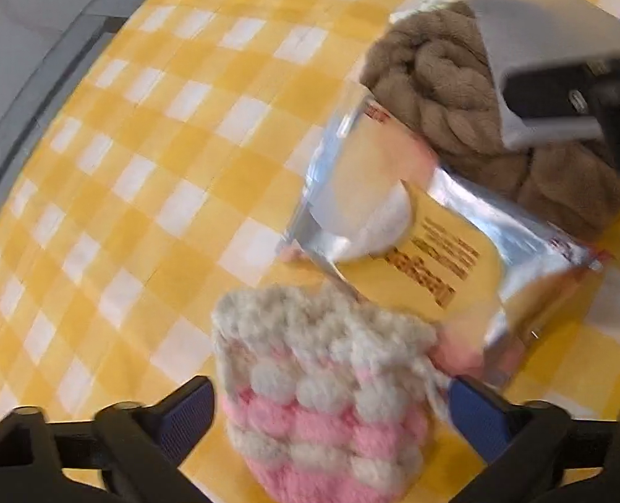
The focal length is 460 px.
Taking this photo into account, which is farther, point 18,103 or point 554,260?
point 18,103

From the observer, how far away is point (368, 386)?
0.147 meters

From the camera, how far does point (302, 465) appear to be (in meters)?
0.156

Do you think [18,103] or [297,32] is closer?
[297,32]

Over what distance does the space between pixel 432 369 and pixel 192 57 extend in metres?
0.264

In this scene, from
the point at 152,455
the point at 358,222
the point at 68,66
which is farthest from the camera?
the point at 68,66

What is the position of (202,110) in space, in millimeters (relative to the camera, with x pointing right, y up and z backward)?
(-68, 88, -276)

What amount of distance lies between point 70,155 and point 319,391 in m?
0.276

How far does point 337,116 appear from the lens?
7.68 inches

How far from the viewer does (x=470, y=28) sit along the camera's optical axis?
0.171 m

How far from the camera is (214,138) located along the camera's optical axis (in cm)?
26.3

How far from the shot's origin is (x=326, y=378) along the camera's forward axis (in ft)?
0.489

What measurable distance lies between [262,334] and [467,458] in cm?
9.7

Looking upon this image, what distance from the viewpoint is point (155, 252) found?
9.83 inches

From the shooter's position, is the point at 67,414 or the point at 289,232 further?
the point at 67,414

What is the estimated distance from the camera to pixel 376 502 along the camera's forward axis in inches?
5.91

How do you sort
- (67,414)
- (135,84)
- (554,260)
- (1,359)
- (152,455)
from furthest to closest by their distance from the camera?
(135,84)
(1,359)
(67,414)
(554,260)
(152,455)

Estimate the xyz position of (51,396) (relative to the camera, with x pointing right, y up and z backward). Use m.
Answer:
(-0.162, -0.087, -0.245)

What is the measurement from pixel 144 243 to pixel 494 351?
195mm

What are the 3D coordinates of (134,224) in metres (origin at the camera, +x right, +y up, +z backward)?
(-0.105, 0.017, -0.263)

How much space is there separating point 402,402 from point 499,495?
8.8cm

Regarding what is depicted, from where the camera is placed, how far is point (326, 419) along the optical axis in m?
0.151
